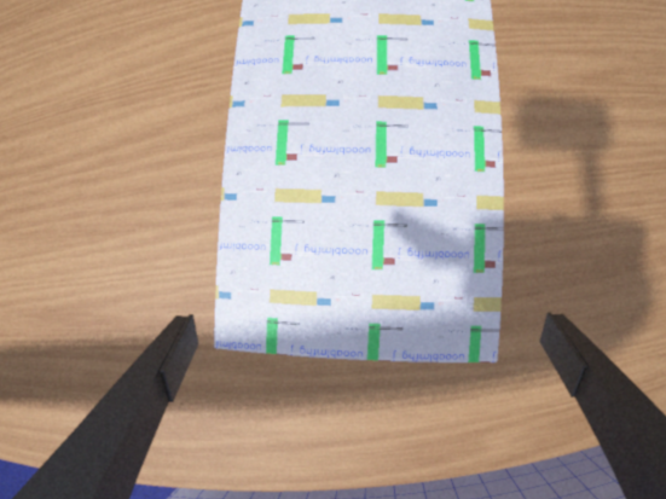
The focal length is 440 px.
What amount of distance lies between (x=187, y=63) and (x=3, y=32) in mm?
263

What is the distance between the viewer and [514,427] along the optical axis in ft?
0.990

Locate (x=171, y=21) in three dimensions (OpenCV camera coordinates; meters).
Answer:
(-0.143, -0.200, 0.337)

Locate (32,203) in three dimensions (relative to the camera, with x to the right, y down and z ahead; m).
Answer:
(-0.276, -0.039, 0.342)

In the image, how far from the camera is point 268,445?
12.45 inches

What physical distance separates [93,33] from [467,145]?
0.352m

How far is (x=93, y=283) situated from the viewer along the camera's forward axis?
333 mm

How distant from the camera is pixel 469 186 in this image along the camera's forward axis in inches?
12.25

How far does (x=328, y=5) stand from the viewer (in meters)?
0.325

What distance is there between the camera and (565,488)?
2.034ft

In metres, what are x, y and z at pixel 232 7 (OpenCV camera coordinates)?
(-0.085, -0.205, 0.332)

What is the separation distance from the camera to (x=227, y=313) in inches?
12.68

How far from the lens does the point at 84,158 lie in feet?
1.109

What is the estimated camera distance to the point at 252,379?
31.9 centimetres
